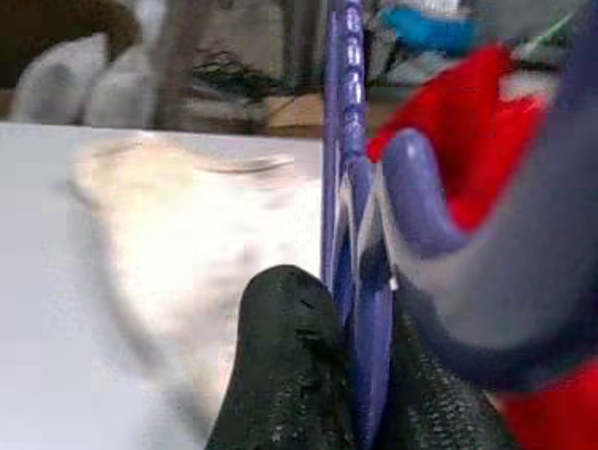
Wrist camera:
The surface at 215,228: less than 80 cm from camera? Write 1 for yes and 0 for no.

1

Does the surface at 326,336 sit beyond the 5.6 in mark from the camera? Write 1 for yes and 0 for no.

0

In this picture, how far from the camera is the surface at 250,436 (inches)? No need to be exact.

The camera is 2 in from the surface at 250,436.

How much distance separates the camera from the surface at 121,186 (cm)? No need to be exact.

Close to 52 cm.

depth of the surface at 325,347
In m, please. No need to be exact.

The depth is 0.07 m.

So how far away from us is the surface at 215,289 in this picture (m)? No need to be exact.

The depth is 0.39 m.

